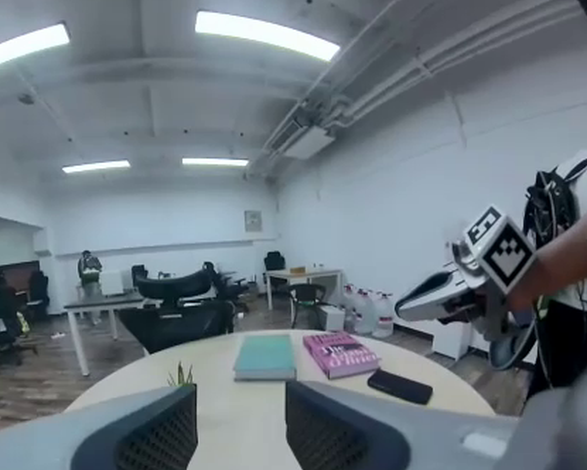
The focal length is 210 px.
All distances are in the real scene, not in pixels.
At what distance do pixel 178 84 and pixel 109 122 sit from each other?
4.902ft

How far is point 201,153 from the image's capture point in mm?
3847

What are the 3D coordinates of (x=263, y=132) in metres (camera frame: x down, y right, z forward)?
(-2.011, -0.509, 4.097)

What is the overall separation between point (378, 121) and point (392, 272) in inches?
82.95

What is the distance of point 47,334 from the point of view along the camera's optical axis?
182.4cm

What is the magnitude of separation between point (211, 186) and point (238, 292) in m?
2.71

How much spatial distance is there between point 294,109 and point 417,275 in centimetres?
277.5

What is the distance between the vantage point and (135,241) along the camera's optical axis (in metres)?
3.96

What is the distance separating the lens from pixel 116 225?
3.76m

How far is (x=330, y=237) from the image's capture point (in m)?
4.03

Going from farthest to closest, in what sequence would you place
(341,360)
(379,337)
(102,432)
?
(379,337) > (341,360) > (102,432)

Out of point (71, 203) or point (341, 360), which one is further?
point (71, 203)

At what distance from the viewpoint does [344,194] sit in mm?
3701

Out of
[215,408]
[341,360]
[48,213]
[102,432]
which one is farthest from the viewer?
[48,213]

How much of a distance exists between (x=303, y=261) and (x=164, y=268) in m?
3.20

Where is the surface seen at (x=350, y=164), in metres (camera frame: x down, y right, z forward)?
(-1.133, 0.924, 3.552)

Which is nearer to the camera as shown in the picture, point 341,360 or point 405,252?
point 341,360

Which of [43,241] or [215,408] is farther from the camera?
[43,241]

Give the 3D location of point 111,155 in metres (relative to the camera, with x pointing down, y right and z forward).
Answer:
(-1.700, -3.272, 3.096)

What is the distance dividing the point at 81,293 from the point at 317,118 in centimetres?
561.9

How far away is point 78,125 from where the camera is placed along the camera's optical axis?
2274 mm

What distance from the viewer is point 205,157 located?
11.462ft

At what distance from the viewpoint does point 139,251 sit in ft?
13.20
